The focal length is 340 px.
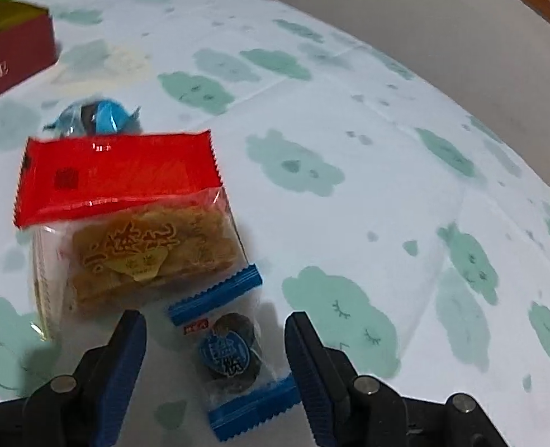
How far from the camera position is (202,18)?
334 millimetres

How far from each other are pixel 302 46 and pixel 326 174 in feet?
0.657

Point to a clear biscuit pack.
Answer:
(145, 260)

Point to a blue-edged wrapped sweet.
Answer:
[235,358]

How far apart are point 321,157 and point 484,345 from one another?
164mm

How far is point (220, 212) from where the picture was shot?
0.152 metres

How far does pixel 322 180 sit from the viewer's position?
215 mm

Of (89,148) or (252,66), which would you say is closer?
(89,148)

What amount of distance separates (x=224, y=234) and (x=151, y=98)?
0.456 feet

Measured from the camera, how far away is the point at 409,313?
0.570 ft

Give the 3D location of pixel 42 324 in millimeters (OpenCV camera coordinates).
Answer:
(-98, 44, 118)

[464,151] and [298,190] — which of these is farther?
[464,151]

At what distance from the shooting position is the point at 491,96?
83.3cm

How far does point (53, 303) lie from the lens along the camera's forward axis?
0.124m

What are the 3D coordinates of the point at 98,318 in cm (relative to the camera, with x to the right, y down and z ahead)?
(-7.4, 4.1, 12.8)

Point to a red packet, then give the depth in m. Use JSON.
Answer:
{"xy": [114, 176], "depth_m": 0.157}

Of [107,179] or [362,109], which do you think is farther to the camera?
[362,109]

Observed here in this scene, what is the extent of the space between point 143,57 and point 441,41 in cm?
93.1

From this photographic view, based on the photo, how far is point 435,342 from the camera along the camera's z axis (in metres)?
0.167

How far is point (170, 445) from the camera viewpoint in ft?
0.354
